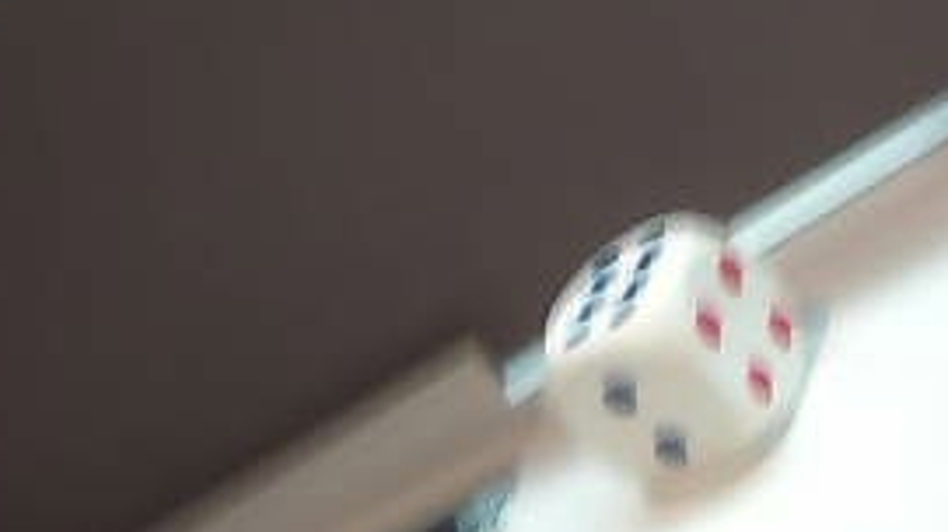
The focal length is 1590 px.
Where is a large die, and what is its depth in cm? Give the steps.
Location: (680, 348)
Edges: (601, 457), (754, 252)
Size in the image = √((754 - 601)² + (457 - 252)²) = 256 px
True size ≈ 10.7 cm
Distance = focal length × true size / size in the image = 1590 × 10.7 / 256 = 66.5 cm
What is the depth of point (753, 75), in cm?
74.0
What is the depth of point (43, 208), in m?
0.839
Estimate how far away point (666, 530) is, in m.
0.658
